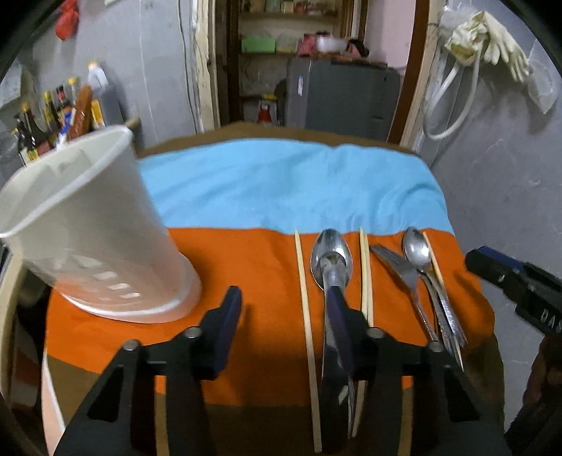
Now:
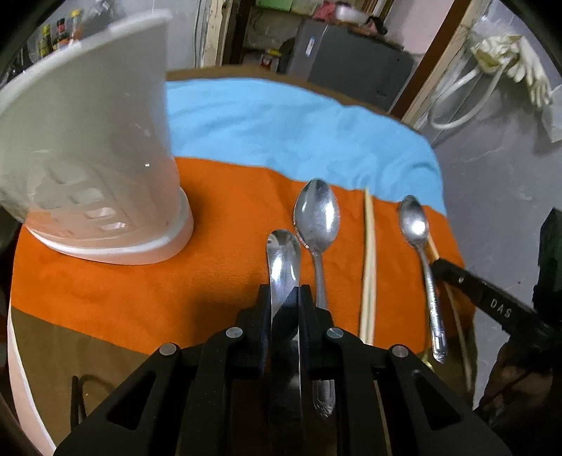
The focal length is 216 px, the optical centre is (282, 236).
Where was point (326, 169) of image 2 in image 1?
[319, 217]
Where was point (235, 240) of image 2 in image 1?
hidden
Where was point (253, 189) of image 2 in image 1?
[251, 249]
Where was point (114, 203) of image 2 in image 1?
[127, 280]
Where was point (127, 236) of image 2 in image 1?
[144, 302]
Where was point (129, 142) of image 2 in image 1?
[128, 240]
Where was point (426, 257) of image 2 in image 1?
[434, 279]
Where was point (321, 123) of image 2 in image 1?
[311, 171]
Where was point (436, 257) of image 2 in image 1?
[440, 278]
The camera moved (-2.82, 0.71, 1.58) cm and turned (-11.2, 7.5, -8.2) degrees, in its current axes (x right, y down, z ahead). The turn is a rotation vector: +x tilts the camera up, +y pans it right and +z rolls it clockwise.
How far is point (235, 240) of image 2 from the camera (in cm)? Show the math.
Same point in image 1: hidden, so can't triangulate
Estimated depth ≈ 14.4 cm
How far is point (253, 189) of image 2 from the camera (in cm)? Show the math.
Same point in image 1: (251, 249)
Lens distortion: small
Without the rotation = (251, 249) rotated by (11.2, -7.5, 8.2) degrees = (222, 200)
Parallax in x = 222 − 253 = -31 px
Pixels from centre = 222 − 282 = -60 px
Depth = (focal length × move right − pixels from centre × move ahead) ÷ parallax = (216 × (-2.82) − (-60) × 1.58) ÷ (-31) = (-609.12 − (-94.8)) ÷ (-31) = -514.32 ÷ (-31) = 16.6 cm
